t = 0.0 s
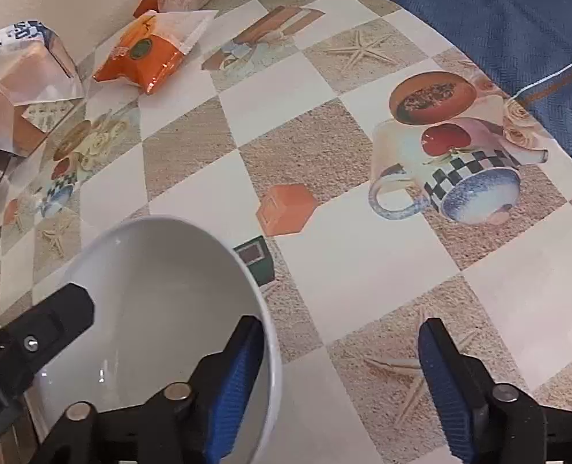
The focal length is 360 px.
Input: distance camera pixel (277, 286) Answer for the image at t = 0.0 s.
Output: 15.8 centimeters.
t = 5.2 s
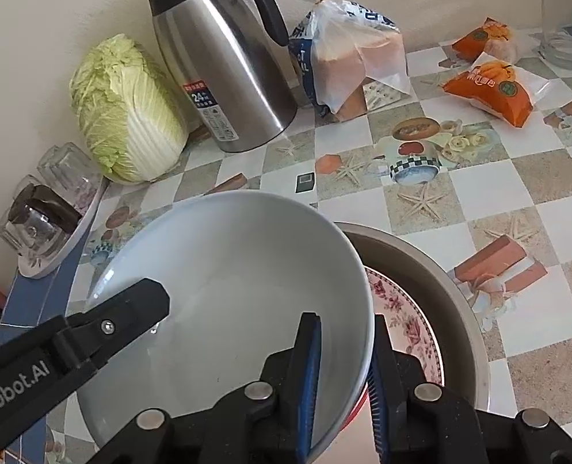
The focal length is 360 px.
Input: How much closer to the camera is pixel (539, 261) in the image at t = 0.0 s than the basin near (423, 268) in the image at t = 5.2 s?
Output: 8.5 centimeters.
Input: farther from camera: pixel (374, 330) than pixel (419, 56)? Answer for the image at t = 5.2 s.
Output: No.
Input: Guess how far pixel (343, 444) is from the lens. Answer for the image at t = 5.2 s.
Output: 18.7 centimeters.
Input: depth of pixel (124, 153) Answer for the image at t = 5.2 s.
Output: 42.2 centimeters.
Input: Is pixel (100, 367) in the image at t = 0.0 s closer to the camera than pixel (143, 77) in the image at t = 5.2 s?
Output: Yes.
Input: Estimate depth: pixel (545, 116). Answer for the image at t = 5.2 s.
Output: 28.7 centimeters.
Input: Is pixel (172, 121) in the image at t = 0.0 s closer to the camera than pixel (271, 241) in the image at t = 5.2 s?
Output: No.
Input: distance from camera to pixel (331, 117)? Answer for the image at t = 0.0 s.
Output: 18.8 centimeters.
